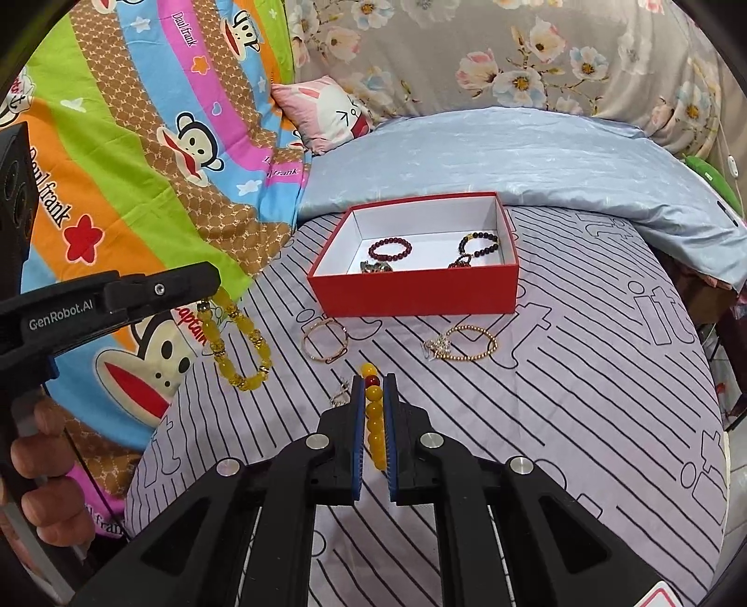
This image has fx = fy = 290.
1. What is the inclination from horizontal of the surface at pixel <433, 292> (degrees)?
87 deg
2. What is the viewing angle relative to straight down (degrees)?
49 deg
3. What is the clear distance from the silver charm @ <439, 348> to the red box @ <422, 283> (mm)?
26mm
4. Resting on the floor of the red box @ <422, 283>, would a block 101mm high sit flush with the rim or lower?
No
